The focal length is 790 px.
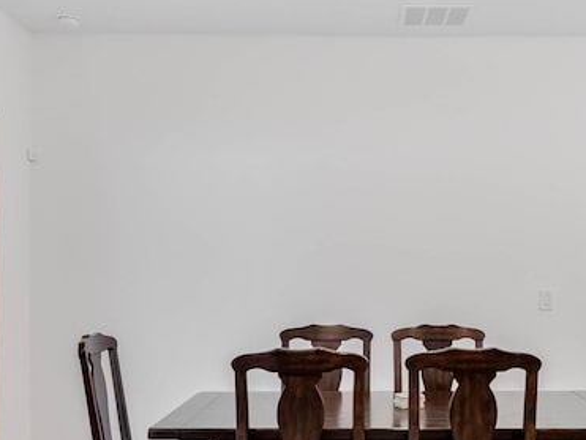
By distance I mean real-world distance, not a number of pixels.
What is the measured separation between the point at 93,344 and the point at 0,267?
1.59m

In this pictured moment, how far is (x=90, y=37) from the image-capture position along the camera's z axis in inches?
191

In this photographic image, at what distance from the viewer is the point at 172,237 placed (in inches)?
187

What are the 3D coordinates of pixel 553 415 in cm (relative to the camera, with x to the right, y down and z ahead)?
(99, 74, 291)

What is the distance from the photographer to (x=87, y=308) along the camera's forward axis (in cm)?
477

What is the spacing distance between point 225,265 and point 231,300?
21 centimetres

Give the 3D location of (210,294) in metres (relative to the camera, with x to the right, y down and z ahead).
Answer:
(-0.48, 0.44, 4.72)

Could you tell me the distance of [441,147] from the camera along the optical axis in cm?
465

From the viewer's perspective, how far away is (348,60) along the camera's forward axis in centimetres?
472

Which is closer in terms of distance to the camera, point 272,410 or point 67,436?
point 272,410

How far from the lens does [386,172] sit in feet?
15.3

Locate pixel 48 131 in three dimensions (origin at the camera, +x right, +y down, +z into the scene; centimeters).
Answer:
(-143, -52, 485)

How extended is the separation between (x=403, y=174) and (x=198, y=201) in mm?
1218

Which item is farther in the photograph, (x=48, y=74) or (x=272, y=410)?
(x=48, y=74)

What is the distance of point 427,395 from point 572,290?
1618mm

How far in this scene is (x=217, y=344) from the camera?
15.4ft

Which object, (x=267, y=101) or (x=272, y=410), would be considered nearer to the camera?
(x=272, y=410)

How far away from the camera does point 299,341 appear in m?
4.62

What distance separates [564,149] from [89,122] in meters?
2.81

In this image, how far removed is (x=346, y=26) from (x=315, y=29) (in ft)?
0.63

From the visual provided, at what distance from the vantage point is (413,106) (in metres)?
4.68
